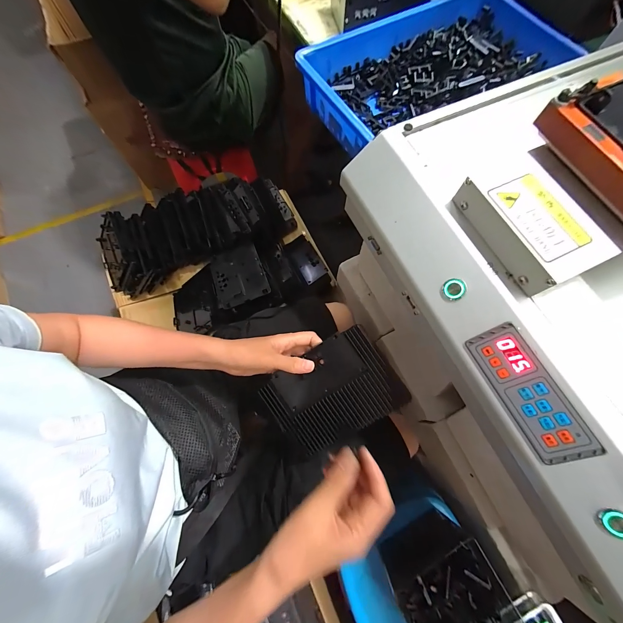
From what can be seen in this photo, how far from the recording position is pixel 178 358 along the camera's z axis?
0.38 metres

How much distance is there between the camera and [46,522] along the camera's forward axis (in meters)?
0.19

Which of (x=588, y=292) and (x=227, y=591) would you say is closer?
(x=588, y=292)

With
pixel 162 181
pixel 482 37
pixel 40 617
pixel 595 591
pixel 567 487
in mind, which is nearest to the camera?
pixel 40 617

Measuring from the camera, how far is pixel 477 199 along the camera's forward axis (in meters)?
0.25

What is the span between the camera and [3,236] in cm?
125.6

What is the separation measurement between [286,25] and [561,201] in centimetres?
81.9

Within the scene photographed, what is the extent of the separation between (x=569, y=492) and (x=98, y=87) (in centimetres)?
155.5

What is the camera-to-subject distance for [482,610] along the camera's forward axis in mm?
431

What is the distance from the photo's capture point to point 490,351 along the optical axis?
9.74 inches

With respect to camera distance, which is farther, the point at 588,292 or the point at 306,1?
the point at 306,1

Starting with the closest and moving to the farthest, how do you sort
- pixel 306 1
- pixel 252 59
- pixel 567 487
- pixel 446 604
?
pixel 567 487, pixel 446 604, pixel 306 1, pixel 252 59

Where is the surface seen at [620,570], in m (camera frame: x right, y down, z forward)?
(0.235, 0.197, 0.204)

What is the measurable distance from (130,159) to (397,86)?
129.0 centimetres

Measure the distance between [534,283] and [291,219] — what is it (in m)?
0.72

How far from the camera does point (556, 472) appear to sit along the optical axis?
22.5cm

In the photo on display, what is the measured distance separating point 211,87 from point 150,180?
83.9 cm

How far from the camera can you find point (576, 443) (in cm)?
21.5

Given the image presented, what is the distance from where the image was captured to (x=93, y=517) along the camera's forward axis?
0.21 meters

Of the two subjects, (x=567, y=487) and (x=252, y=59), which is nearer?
(x=567, y=487)

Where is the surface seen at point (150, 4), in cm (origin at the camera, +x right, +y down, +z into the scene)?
(-32.3, -61.4, 53.8)

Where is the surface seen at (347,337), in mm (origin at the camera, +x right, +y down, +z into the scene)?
(50, 36, 374)

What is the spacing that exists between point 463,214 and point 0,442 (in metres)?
0.42
